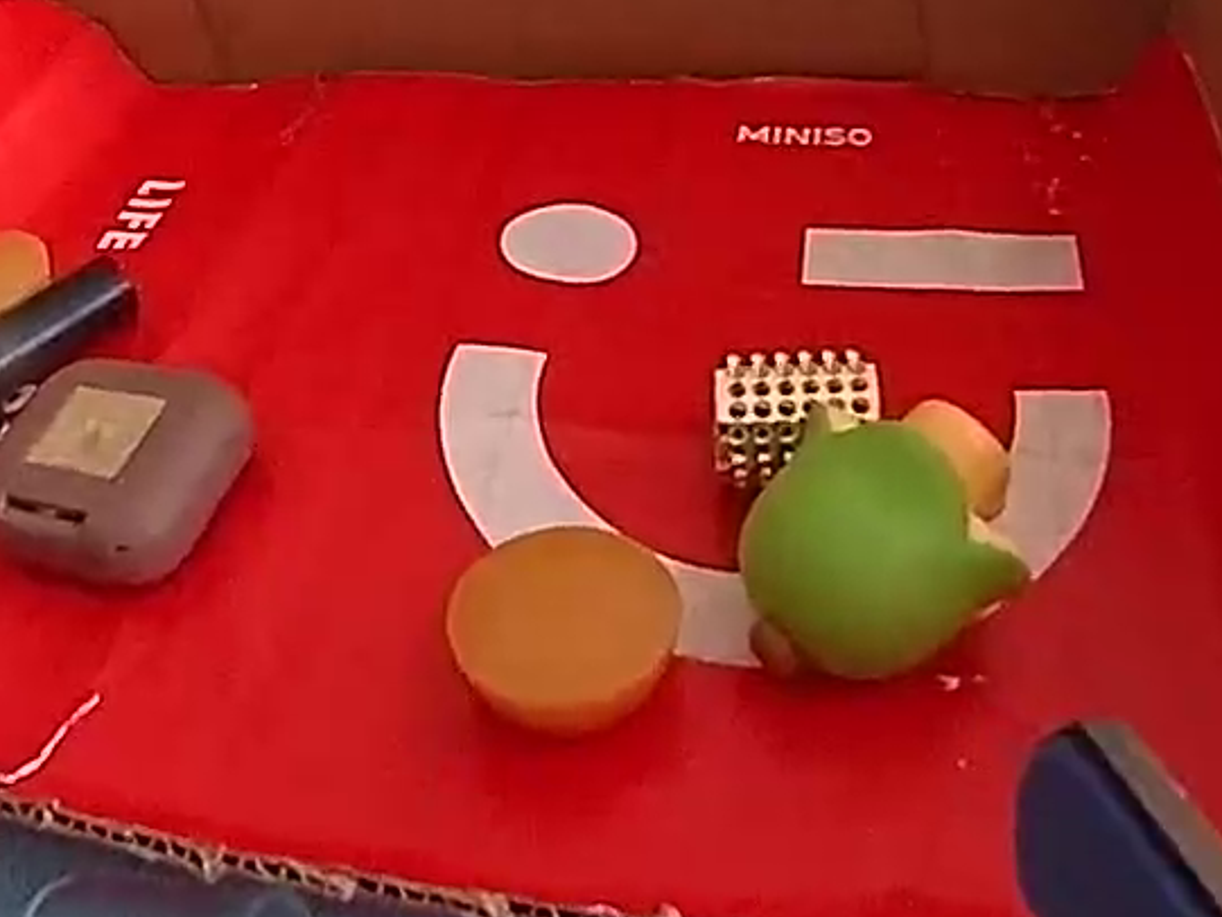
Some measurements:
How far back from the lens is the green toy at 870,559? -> 8.1 in.
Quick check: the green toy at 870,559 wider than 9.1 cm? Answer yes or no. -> No.
